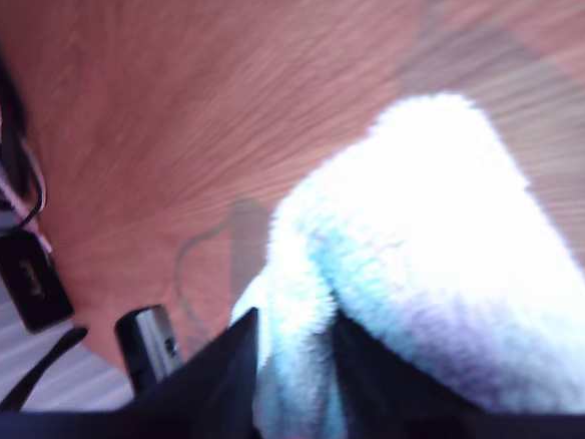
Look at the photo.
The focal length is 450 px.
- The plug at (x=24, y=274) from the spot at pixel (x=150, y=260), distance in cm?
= 49.7
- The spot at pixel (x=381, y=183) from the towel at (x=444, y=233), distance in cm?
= 1.8
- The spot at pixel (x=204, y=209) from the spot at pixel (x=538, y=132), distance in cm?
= 15.6
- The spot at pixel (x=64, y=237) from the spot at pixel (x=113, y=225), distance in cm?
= 22.4
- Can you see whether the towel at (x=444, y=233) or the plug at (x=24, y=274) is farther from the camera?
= plug
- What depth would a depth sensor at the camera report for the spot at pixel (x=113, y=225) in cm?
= 35.1
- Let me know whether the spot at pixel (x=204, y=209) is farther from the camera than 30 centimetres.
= no
